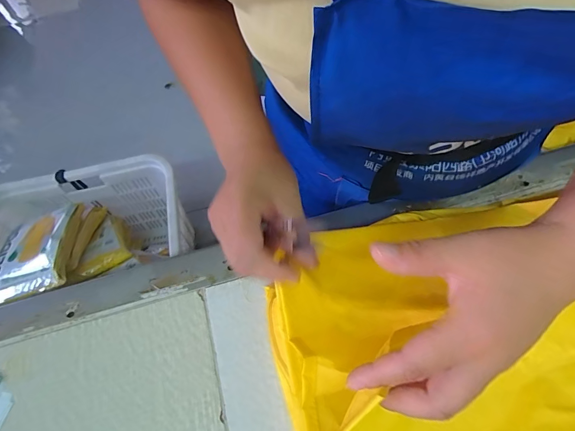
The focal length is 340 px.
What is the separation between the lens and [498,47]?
0.149 m

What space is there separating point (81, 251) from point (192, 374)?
847mm

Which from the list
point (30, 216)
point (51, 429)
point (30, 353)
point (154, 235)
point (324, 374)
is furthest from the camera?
point (154, 235)

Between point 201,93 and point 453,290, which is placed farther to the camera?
point 201,93

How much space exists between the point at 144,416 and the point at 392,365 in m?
0.267

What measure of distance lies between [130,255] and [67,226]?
0.188 m

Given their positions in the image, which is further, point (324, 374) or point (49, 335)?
point (49, 335)

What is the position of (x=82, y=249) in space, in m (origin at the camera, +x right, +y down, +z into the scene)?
(-0.619, 0.102, 1.023)

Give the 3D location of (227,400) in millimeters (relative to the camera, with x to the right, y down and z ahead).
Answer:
(-58, 179, 327)

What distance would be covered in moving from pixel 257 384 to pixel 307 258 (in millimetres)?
172

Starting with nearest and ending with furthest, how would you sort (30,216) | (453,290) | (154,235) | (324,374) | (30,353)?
(453,290), (324,374), (30,353), (30,216), (154,235)

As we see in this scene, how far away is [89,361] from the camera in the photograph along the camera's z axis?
0.354 meters

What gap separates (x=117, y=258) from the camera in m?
1.005

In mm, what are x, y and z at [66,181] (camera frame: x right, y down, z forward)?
(-683, -105, 1045)

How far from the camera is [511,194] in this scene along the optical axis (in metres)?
0.409

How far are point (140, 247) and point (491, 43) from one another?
1395 millimetres

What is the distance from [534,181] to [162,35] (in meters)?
0.453

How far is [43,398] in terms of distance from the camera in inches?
13.44

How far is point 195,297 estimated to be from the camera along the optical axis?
37.8cm

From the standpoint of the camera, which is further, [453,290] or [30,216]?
[30,216]

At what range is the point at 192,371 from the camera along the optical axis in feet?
1.134

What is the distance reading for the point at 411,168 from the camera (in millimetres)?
339

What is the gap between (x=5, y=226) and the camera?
38.76 inches
